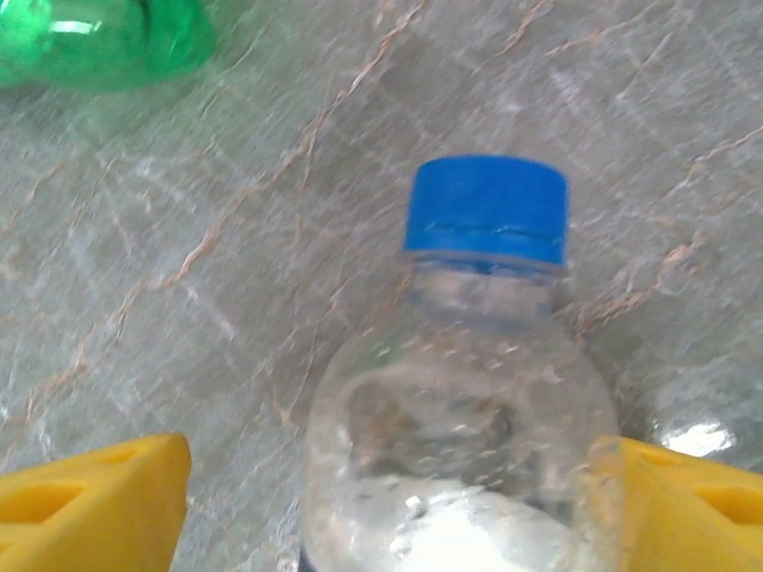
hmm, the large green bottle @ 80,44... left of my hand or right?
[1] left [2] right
[1] left
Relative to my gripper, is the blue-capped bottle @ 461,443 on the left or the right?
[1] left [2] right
[2] right
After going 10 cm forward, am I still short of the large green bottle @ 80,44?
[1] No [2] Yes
[1] No
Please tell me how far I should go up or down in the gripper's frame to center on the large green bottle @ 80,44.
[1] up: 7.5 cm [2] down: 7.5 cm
[1] up: 7.5 cm
